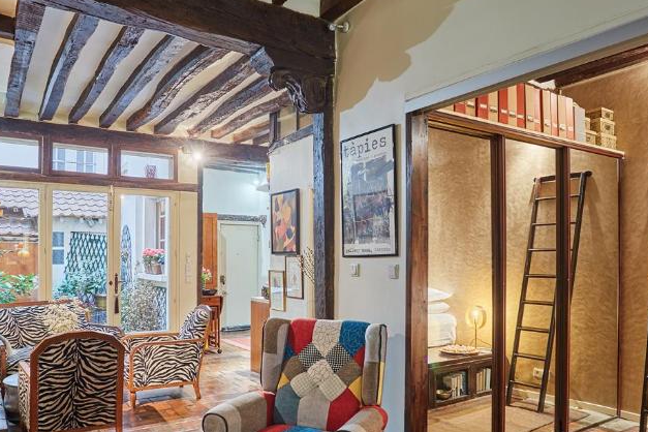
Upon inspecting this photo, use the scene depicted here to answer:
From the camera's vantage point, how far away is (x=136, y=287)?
6.90 meters

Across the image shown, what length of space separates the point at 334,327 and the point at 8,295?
500cm

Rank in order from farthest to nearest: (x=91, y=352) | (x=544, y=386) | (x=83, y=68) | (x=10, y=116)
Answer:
(x=10, y=116), (x=83, y=68), (x=544, y=386), (x=91, y=352)

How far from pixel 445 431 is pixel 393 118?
2384mm

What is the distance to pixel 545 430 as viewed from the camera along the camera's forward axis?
3.86 metres

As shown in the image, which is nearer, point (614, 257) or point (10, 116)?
point (614, 257)

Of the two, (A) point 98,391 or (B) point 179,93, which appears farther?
(B) point 179,93

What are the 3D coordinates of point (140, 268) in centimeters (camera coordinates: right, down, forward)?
(-260, 75, 694)

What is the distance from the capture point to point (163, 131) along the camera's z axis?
277 inches

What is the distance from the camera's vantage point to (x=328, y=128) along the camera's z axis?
384cm

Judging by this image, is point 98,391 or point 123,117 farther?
point 123,117

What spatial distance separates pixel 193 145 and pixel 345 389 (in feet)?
17.5

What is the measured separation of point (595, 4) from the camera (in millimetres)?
2225

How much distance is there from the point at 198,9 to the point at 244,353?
500 centimetres

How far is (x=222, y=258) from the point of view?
916 cm

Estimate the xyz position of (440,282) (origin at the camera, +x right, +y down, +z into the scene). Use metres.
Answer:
(0.88, 0.52, 3.75)

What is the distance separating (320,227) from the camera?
379 cm

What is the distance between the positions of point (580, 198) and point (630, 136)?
75cm

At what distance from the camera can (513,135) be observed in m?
3.57

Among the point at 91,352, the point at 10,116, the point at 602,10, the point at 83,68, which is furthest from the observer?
the point at 10,116

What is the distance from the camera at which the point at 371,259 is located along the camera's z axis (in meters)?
3.38

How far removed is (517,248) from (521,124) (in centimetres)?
121

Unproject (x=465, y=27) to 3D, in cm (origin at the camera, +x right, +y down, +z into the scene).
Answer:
(77, -101, 283)
